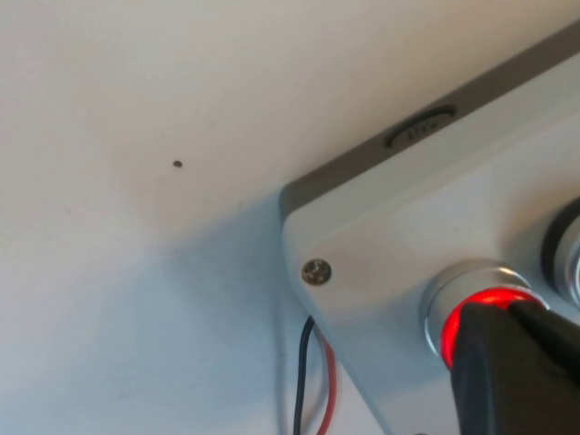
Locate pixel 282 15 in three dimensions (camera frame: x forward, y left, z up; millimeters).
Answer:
(177, 2, 63)

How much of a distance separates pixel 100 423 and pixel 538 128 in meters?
0.184

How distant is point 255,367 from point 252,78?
0.346 ft

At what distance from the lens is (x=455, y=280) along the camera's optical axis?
12.5cm

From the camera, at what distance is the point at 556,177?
123mm

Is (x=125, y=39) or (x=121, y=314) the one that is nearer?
(x=125, y=39)

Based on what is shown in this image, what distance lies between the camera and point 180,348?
0.206 m

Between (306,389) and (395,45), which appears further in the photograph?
(306,389)

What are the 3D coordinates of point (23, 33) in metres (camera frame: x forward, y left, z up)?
(0.174, 0.083, 0.057)

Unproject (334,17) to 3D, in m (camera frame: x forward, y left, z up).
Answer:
(0.177, -0.014, 0.063)

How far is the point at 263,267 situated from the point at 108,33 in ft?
0.300

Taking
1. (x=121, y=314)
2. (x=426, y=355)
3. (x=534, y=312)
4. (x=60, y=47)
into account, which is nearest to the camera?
(x=534, y=312)

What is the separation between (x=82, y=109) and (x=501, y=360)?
0.486 feet

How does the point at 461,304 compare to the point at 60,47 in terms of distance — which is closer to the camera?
the point at 461,304

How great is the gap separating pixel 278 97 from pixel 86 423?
0.142 meters

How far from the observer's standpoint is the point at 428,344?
13.3 cm

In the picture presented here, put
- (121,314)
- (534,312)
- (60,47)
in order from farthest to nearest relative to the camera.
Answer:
(121,314)
(60,47)
(534,312)

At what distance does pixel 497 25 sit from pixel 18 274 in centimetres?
18.1

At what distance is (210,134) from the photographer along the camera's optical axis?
185 millimetres

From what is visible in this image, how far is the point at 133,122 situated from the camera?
183 mm

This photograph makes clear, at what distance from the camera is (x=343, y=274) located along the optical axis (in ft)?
0.418

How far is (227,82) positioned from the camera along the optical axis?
0.181 metres

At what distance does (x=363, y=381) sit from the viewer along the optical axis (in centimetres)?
13.6
